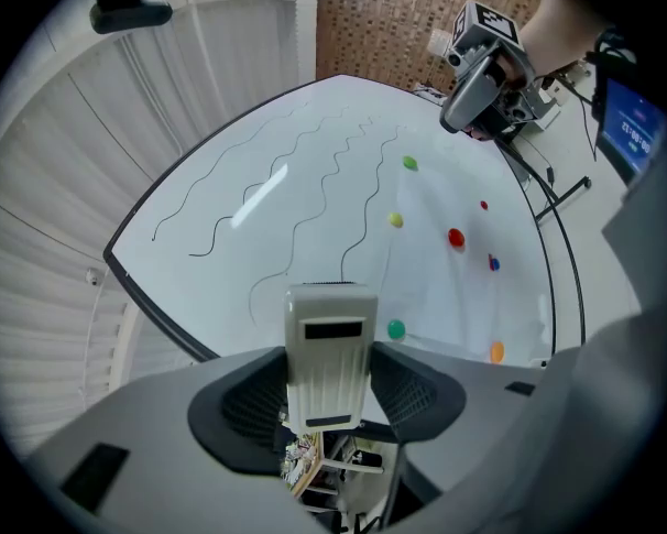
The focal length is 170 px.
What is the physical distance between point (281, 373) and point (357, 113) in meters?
0.545

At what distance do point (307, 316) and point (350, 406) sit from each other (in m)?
0.076

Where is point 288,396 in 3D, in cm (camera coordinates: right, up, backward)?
(-3.1, -9.2, -9.8)

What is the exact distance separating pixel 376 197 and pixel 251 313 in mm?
223

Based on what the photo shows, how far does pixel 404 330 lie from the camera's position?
167mm

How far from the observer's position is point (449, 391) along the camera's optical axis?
5.1 centimetres

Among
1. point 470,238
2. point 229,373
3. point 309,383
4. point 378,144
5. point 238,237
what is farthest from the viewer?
point 378,144

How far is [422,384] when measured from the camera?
6.1 cm

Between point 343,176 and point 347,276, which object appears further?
point 343,176

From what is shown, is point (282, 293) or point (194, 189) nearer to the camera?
point (282, 293)

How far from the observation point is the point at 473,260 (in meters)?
0.210

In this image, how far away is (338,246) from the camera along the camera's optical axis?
7.63 inches

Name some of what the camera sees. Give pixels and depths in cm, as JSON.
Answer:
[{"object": "eraser", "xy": [330, 353], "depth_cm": 10.1}]

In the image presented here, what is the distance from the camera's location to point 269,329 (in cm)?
15.5

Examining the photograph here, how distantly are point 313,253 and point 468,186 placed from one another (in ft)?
1.191

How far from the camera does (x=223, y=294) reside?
0.529ft

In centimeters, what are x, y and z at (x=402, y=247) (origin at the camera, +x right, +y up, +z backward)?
(8.8, 2.5, -20.2)

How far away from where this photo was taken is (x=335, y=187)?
0.743 feet
